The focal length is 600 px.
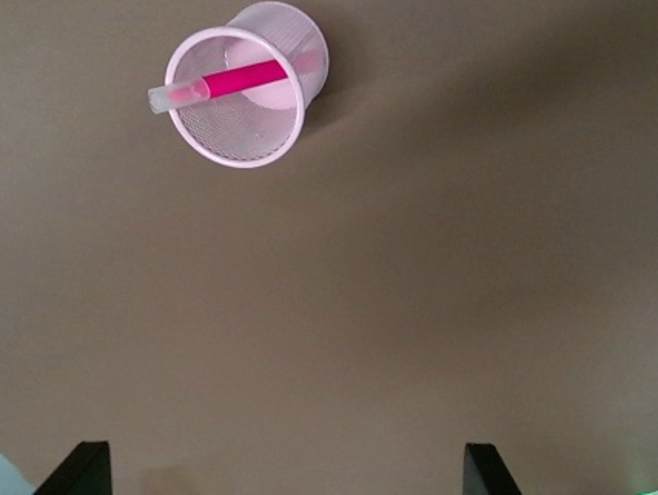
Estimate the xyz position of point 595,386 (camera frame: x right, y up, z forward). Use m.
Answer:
(0.244, -0.127, 0.547)

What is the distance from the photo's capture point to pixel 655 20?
0.37 metres

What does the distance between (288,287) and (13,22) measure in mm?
313

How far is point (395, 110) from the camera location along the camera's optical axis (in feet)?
1.44

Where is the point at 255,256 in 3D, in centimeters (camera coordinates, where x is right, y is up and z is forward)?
(-6.6, -0.8, 53.9)

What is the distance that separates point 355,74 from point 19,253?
0.39 meters

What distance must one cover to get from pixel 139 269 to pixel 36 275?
0.396 feet

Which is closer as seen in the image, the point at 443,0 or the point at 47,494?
the point at 47,494

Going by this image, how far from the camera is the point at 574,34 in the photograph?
38.7 centimetres

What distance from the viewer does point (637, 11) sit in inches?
14.64

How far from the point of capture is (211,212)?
521 millimetres

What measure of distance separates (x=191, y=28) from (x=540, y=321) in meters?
0.37

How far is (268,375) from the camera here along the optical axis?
0.62 metres

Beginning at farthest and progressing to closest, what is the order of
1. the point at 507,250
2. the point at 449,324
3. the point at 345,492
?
the point at 345,492 → the point at 449,324 → the point at 507,250

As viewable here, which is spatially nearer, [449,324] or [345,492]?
[449,324]

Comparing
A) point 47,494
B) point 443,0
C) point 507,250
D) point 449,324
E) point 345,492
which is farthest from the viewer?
point 345,492

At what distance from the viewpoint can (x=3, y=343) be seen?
676 mm

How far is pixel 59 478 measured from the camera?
13.0 cm

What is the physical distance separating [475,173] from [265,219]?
18.0 cm

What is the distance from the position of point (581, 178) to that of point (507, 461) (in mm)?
331

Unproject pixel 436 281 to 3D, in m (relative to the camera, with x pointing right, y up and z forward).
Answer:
(0.093, -0.029, 0.516)

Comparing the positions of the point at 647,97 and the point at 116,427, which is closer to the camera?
the point at 647,97

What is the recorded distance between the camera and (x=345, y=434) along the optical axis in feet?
2.13
